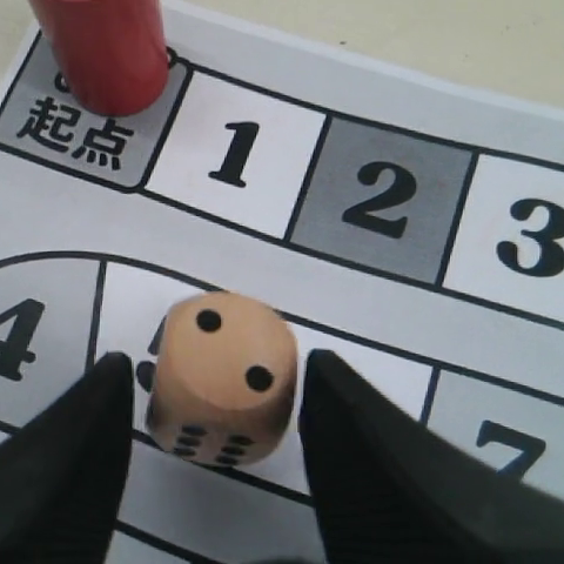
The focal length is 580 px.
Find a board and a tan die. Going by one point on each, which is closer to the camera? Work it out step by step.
Board: at (378, 200), depth ≈ 17.7 cm
Tan die: at (222, 370), depth ≈ 10.6 cm
Depths: 10.6 < 17.7
Closer to the camera: tan die
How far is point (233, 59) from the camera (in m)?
0.190
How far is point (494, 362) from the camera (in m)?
0.164
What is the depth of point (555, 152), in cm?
18.0
